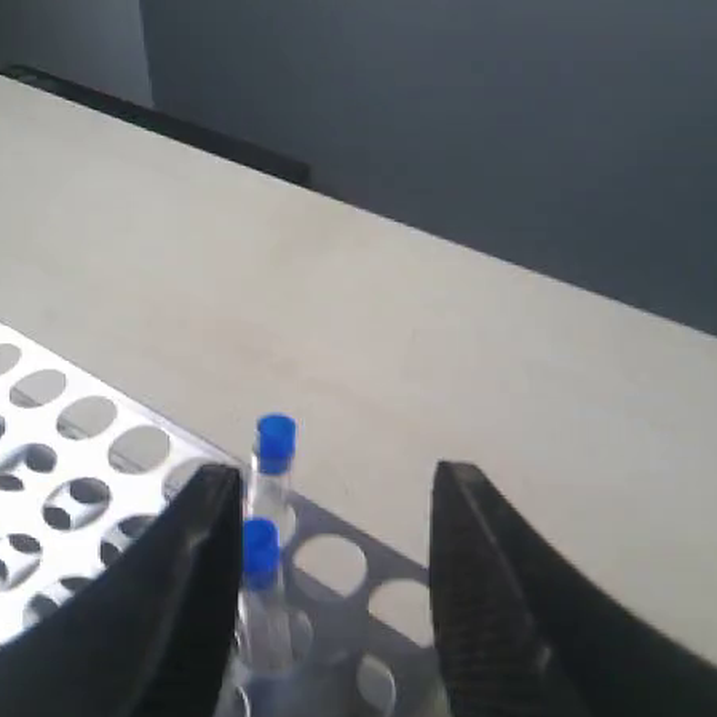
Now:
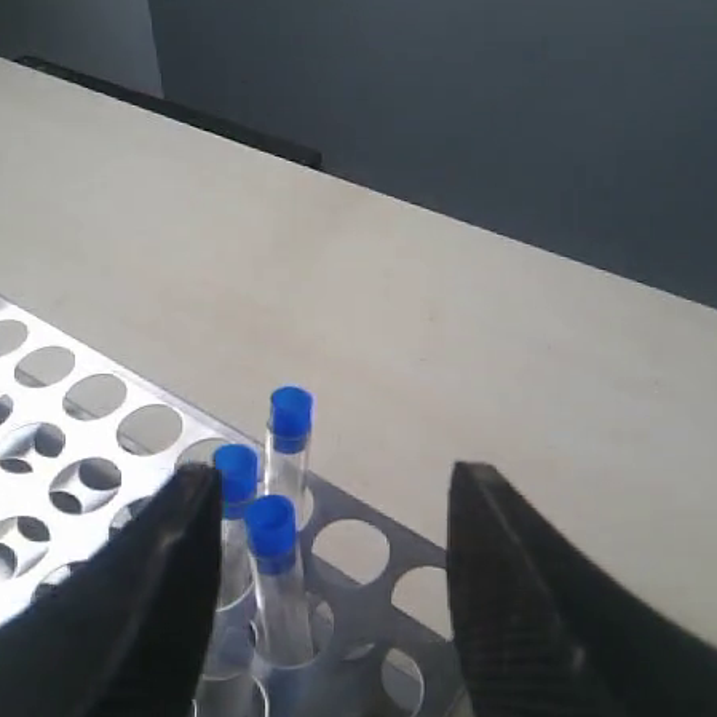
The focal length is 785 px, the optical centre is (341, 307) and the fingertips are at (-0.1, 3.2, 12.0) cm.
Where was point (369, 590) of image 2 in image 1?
[347, 601]
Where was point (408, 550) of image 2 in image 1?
[383, 564]
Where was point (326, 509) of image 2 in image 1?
[307, 525]
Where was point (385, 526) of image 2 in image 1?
[362, 541]
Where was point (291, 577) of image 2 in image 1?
[273, 591]
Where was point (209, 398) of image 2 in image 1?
[197, 419]
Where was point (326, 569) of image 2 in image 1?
[306, 582]
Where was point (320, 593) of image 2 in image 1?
[300, 605]
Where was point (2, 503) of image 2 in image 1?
out of view
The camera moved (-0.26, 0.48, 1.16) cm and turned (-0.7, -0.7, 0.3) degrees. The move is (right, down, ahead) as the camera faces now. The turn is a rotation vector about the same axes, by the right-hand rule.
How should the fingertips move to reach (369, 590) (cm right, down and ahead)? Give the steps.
Match in image 1: (347, 601)
Lens distortion: small
Without the rotation = (347, 601) rotated by (0.7, 0.7, -0.3) degrees = (358, 590)
Shift in x = 358 − 369 = -11 px
Pixels from centre = 358 − 341 = 17 px
Depth = (focal length × move right − pixels from centre × move ahead) ÷ shift = (785 × (-0.26) − 17 × 1.16) ÷ (-11) = (-204.1 − 19.72) ÷ (-11) = -223.82 ÷ (-11) = 20.3 cm
Right of the camera = (x − centre x) × depth ÷ focal length = (369 − 341) × 20.3 ÷ 785 = 0.7 cm
Down from the camera = (y − centre y) × depth ÷ focal length = (590 − 307) × 20.3 ÷ 785 = 7.3 cm
Offset = (right, down, depth) − fingertips = (0.7, 7.3, 20.3) − (-0.1, 3.2, 12.0) = (0.8, 4.1, 8.3) cm
Between the fingers? no
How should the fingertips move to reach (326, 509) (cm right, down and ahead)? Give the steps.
Match in image 1: (307, 525)
Lens distortion: small
Without the rotation = (307, 525) rotated by (0.7, 0.7, -0.3) degrees = (318, 515)
Shift in x = 318 − 326 = -8 px, too small to triangulate
Depth by eye ≈ 22.6 cm
Right of the camera = (x − centre x) × depth ÷ focal length = (326 − 341) × 22.6 ÷ 785 = -0.4 cm
Down from the camera = (y − centre y) × depth ÷ focal length = (509 − 307) × 22.6 ÷ 785 = 5.8 cm
Offset = (right, down, depth) − fingertips = (-0.4, 5.8, 22.6) − (-0.1, 3.2, 12.0) = (-0.3, 2.6, 10.6) cm
Between the fingers? no
